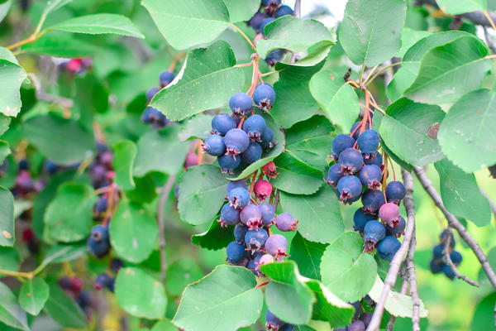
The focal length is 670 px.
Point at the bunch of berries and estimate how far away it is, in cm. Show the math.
Pixel: (372, 199)
Edge pixels: (352, 127), (392, 258)
Size in the image = sqrt((392 - 352)**2 + (258 - 127)**2) = 137 px
True size ~ 5.8 cm
Depth = focal length * true size / size in the image = 670 * 5.8 / 137 = 28.4 cm
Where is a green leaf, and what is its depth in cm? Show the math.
Pixel: (100, 25)
Edge pixels: (50, 26), (137, 28)
Size in the image = sqrt((137 - 50)**2 + (28 - 26)**2) = 87 px
True size ~ 4.4 cm
Depth = focal length * true size / size in the image = 670 * 4.4 / 87 = 33.9 cm
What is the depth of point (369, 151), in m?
0.283
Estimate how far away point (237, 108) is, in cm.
28.7
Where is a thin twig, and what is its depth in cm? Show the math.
Pixel: (161, 223)
Edge pixels: (162, 283), (169, 175)
Size in the image = sqrt((169 - 162)**2 + (283 - 175)**2) = 108 px
True size ~ 7.0 cm
Depth = focal length * true size / size in the image = 670 * 7.0 / 108 = 43.4 cm
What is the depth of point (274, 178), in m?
0.298
